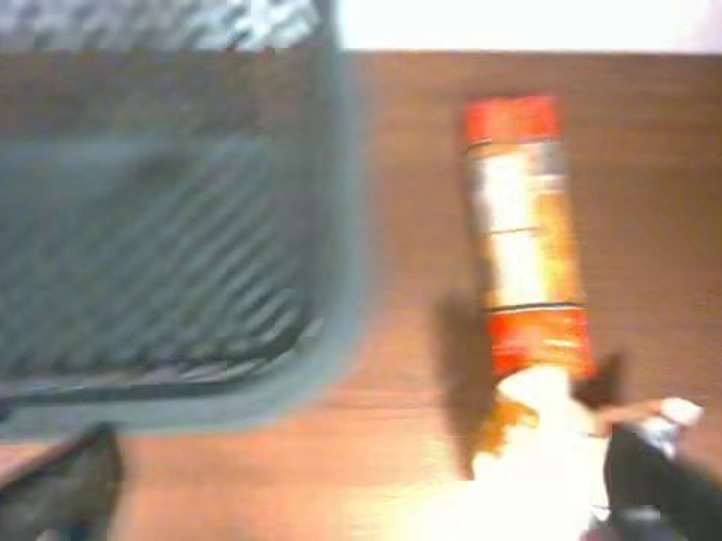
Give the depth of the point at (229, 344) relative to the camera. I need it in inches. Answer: I'd estimate 18in.
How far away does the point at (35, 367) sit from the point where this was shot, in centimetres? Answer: About 44cm.
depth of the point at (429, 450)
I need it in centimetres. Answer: Looks like 47cm.
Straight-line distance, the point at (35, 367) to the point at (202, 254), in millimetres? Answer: I get 178mm.
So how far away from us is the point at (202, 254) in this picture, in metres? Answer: Roughly 0.47m.
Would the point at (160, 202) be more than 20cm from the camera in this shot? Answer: yes
